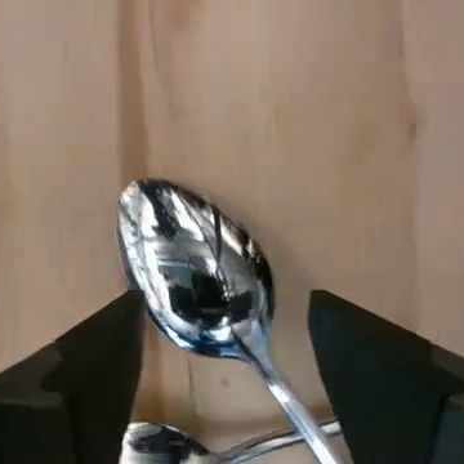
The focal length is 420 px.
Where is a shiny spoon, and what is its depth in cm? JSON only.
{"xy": [196, 272], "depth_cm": 12.8}
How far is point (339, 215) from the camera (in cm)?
14.7
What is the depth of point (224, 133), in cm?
14.4
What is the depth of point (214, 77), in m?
0.14
